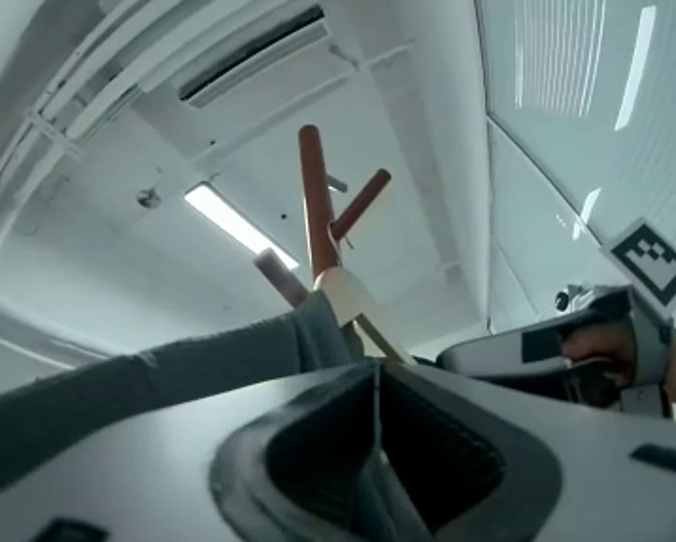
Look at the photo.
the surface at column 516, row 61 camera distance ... 74.0cm
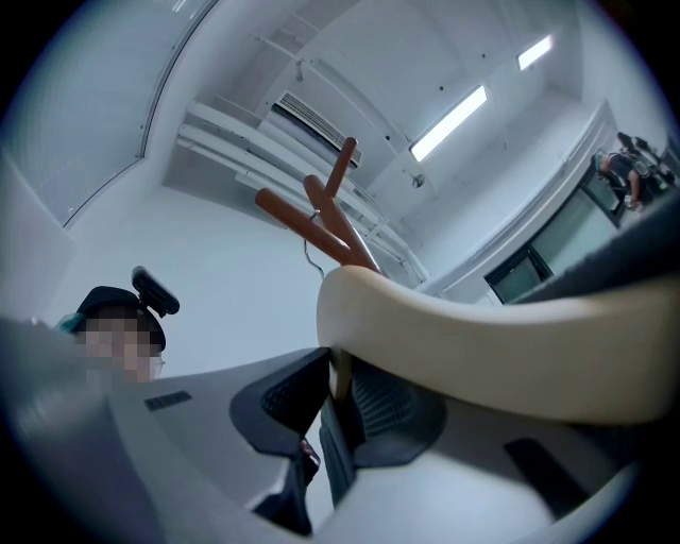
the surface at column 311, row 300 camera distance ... 107.9cm
